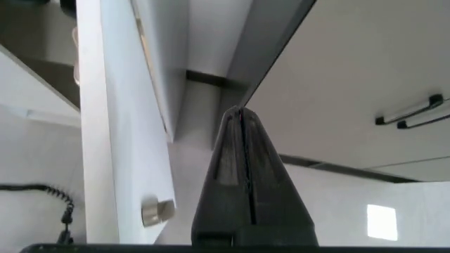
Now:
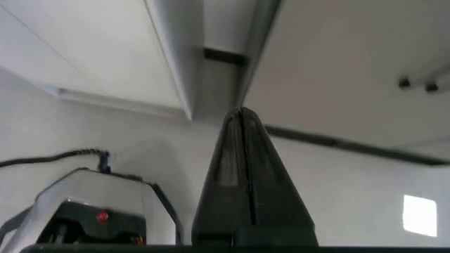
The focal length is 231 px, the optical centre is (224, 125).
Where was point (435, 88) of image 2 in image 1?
[405, 127]
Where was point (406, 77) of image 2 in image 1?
[381, 116]
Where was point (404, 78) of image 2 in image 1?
[380, 116]
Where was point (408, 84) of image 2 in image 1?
[383, 123]
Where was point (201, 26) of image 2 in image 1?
[185, 50]
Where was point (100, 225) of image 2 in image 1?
out of view
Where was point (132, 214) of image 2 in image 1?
out of view
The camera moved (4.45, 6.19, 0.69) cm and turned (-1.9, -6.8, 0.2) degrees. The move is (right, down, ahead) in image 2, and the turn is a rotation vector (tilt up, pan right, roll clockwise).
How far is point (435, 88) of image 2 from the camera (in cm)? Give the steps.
Match in image 1: (405, 127)
Lens distortion: small
Corrected for the turn = (405, 127) rotated by (1.9, 6.8, -0.2) degrees = (454, 118)
Shift in y = 118 - 88 = 30 px
Pixels from centre = 118 - 125 = -7 px
Depth = (focal length * move down - pixels from centre * move ahead) / shift = (231 * 6.19 - (-7) * 0.69) / 30 = (1429.89 - (-4.83)) / 30 = 1434.72 / 30 = 47.8 cm
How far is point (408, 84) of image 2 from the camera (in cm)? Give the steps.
Match in image 1: (383, 123)
Lens distortion: small
Corrected for the turn = (383, 123) rotated by (1.9, 6.8, -0.2) degrees = (427, 114)
Shift in y = 114 - 84 = 30 px
Pixels from centre = 114 - 125 = -11 px
Depth = (focal length * move down - pixels from centre * move ahead) / shift = (231 * 6.19 - (-11) * 0.69) / 30 = (1429.89 - (-7.59)) / 30 = 1437.48 / 30 = 47.9 cm
